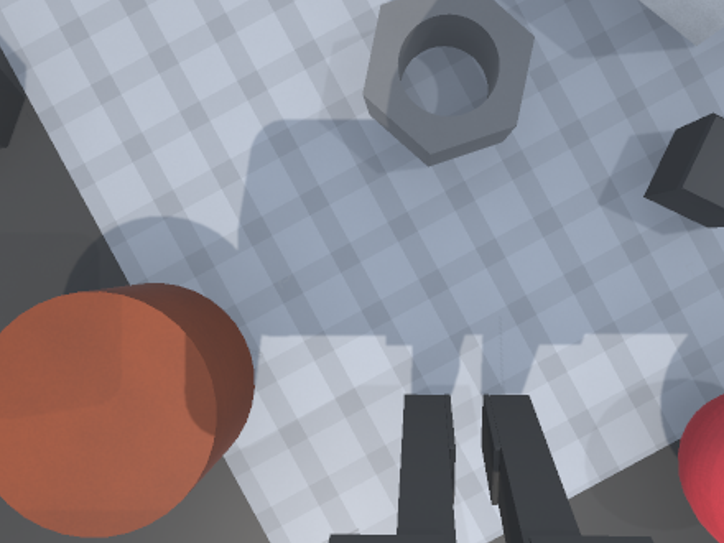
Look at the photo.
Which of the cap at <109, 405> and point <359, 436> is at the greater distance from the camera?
point <359, 436>

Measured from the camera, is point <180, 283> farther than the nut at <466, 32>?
yes

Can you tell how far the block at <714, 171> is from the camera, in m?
about 0.119 m

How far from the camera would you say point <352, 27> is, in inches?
about 5.8 in

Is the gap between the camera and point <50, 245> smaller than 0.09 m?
no

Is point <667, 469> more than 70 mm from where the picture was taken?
yes

